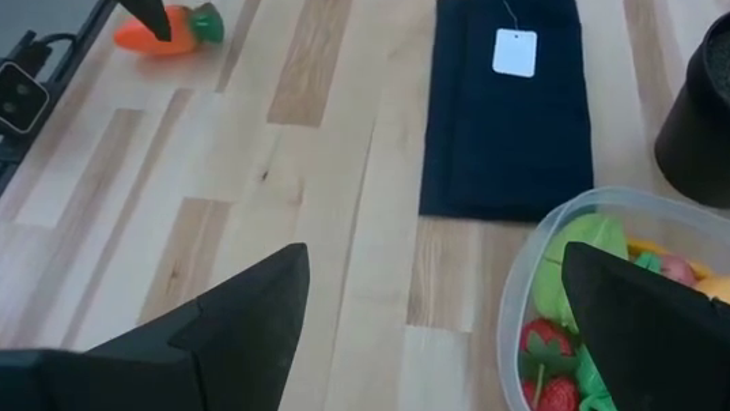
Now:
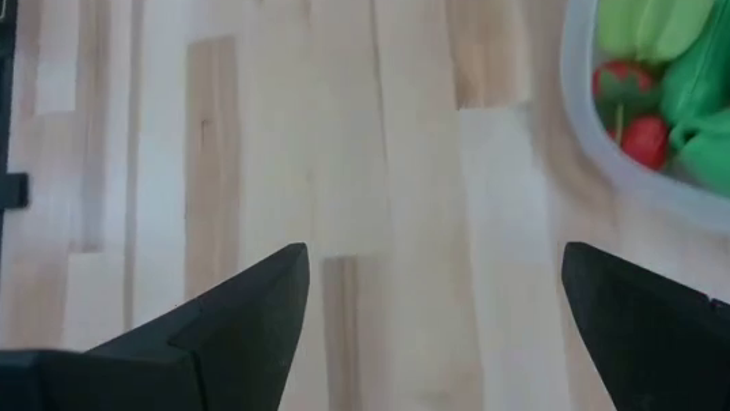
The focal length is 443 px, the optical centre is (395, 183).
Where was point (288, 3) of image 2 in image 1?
[285, 190]
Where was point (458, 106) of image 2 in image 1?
[408, 321]
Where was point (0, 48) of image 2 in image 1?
[10, 155]
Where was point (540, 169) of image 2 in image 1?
[467, 401]
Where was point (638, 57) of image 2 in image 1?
[562, 323]
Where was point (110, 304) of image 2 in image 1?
out of view
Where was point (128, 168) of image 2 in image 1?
[83, 298]
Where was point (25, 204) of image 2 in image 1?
out of view
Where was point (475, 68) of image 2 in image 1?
[429, 291]
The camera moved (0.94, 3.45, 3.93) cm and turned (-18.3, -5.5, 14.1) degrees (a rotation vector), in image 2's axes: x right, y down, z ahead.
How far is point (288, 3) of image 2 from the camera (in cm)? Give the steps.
In image 1: (285, 190)
Lens distortion: small
With the camera's turn undone = (285, 190) rotated by (18.3, 5.5, -14.1) degrees = (313, 69)
Parallax in y = 69 - 3 = 66 px
Pixels from centre = 69 - 183 = -114 px
Depth = (focal length · move down - pixels from centre · move ahead) / parallax = (443 · 3.45 - (-114) · 3.93) / 66 = (1528.35 - (-448.02)) / 66 = 1976.37 / 66 = 29.9 cm
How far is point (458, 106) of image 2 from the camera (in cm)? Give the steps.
In image 1: (408, 321)
Lens distortion: small
With the camera's turn undone = (408, 321) rotated by (18.3, 5.5, -14.1) degrees = (464, 165)
Parallax in y = 165 - 106 = 59 px
Pixels from centre = 165 - 183 = -18 px
Depth = (focal length · move down - pixels from centre · move ahead) / parallax = (443 · 3.45 - (-18) · 3.93) / 59 = (1528.35 - (-70.74)) / 59 = 1599.09 / 59 = 27.1 cm
